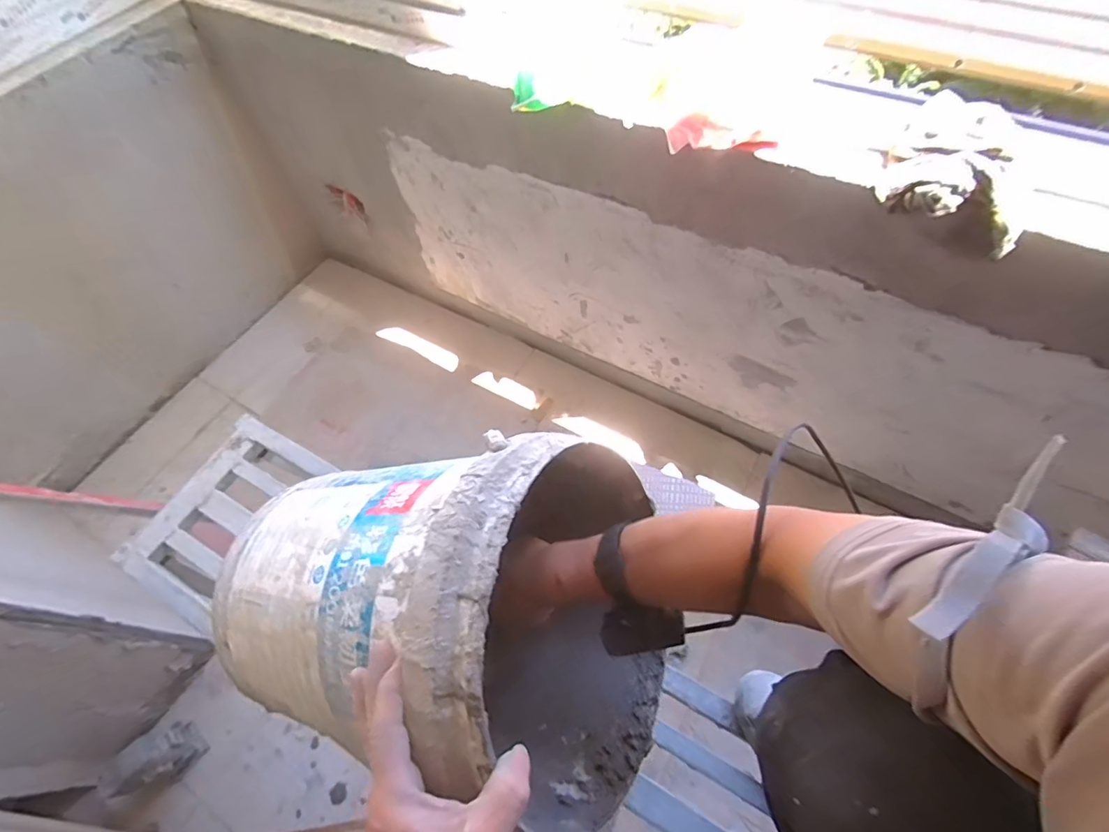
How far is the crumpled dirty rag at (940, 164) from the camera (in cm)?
73.5
